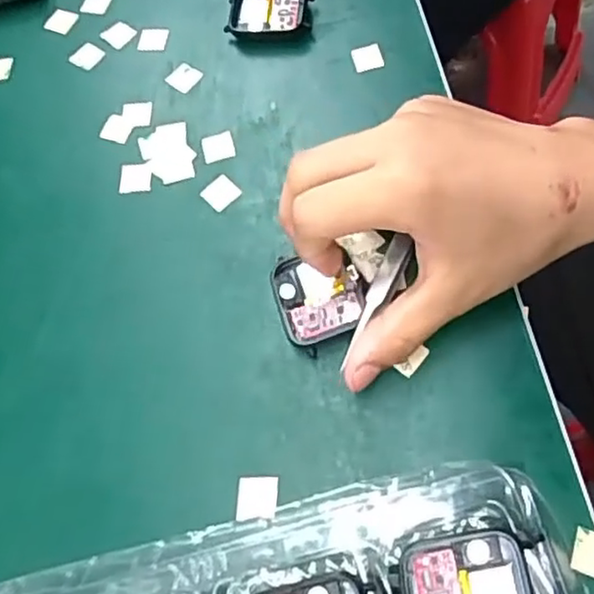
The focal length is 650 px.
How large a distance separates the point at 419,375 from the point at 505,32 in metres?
0.752

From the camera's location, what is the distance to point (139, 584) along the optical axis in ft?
0.830

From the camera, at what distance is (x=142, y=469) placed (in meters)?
0.295

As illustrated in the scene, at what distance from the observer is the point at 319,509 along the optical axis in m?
0.252

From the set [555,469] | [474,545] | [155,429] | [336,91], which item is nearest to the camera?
[474,545]

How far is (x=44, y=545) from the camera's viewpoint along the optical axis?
0.288m

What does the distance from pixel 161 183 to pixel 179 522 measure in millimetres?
159

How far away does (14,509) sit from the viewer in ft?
0.977

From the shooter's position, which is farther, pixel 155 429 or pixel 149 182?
pixel 149 182

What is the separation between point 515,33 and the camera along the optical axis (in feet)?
2.837

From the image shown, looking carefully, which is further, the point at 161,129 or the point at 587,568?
the point at 161,129

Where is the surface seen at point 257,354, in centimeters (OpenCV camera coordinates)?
(-1.6, 2.4, 30.1)

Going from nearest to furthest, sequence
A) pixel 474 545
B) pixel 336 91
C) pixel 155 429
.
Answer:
pixel 474 545 < pixel 155 429 < pixel 336 91

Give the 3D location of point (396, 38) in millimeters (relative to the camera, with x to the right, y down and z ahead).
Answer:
(56, -146, 343)

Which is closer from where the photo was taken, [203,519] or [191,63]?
[203,519]

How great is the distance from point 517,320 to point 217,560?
0.494 feet

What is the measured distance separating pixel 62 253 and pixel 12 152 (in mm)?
70

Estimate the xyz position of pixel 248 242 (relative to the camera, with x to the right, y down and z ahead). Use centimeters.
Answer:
(-2.2, -2.8, 32.1)

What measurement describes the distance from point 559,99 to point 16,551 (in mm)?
975

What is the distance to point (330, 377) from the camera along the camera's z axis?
29.1cm

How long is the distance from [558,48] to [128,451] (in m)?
1.122

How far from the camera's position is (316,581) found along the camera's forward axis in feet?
0.774

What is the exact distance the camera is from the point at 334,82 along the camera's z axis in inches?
13.50
